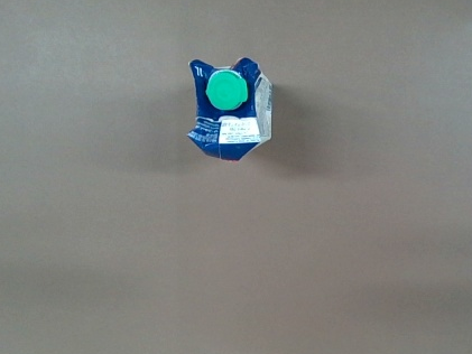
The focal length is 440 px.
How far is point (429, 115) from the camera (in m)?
0.561
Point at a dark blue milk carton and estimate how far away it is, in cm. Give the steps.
Position in the image: (232, 127)
Endpoints: (229, 159), (231, 66)
Size in the image = sqrt((231 - 229)**2 + (159 - 66)**2) = 93 px
Actual size ~ 7.9 cm
Distance from the camera = focal length * actual size / size in the image = 440 * 7.9 / 93 = 37.4 cm
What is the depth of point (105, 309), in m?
0.610
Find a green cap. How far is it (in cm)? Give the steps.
Position in the image: (227, 91)
Endpoints: (206, 90), (247, 90)
Size in the image = 247 - 206 = 41 px
Actual size ~ 3.4 cm
Distance from the camera = focal length * actual size / size in the image = 440 * 3.4 / 41 = 36.5 cm
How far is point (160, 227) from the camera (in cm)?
58.5
